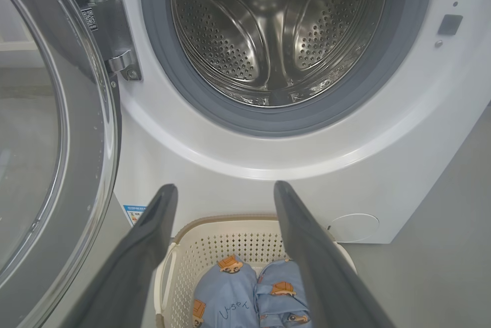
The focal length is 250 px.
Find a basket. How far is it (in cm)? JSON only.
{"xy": [213, 237], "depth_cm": 48.9}
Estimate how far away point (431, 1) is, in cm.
26.0
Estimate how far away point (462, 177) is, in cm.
70.0
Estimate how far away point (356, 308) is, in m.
0.060
